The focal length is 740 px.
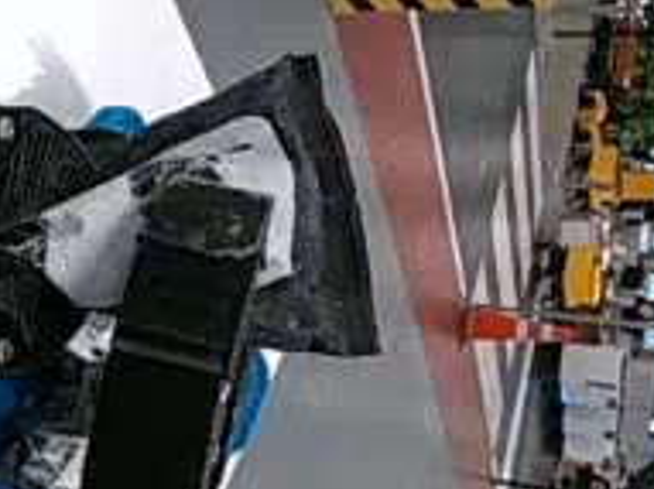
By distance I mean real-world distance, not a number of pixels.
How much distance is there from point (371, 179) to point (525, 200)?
4714mm

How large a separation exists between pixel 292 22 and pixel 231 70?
41.7cm

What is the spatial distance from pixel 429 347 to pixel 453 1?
2564 millimetres

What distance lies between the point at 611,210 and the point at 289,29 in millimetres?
8330

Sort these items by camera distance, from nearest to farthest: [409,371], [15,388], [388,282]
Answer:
[15,388] < [388,282] < [409,371]

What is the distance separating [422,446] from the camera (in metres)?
4.644

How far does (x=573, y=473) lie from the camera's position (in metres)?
9.113

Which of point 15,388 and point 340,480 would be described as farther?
point 340,480

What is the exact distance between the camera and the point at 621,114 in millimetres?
9887

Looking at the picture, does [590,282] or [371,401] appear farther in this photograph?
[590,282]

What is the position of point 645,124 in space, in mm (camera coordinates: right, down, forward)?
(4262, -1607, 9872)

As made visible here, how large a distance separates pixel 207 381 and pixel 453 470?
5617 mm

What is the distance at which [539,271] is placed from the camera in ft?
29.635

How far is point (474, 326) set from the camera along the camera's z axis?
5.242m

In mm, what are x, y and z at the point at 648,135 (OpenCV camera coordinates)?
(4325, -1475, 9911)

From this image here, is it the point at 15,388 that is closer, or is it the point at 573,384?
the point at 15,388

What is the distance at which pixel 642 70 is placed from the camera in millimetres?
9683

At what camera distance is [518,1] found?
8.115 ft

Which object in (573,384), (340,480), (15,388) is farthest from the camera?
(573,384)

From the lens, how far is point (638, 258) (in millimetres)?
10140

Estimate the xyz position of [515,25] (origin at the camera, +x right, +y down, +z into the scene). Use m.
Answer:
(1.655, -1.931, 6.491)

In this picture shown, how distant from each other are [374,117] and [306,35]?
88.3 cm

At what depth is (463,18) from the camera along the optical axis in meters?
4.827
